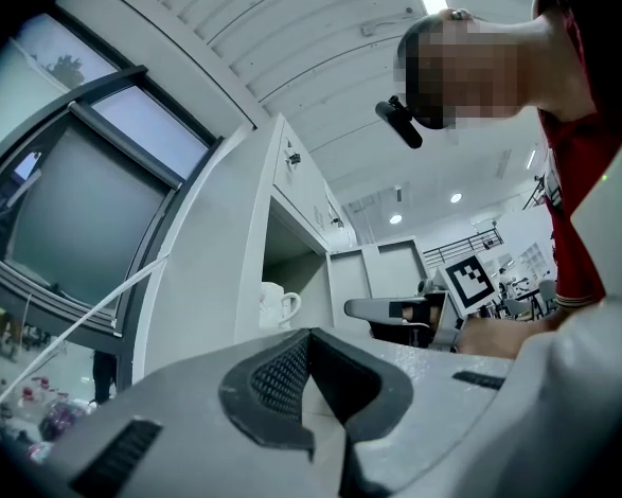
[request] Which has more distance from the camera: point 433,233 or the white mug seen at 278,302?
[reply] point 433,233
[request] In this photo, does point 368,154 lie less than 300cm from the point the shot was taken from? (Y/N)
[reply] Y
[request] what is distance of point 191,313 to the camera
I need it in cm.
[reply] 19.1
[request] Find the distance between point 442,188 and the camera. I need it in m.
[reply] 3.423
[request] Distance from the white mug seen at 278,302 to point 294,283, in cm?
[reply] 18.2
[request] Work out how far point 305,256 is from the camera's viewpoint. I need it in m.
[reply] 0.513
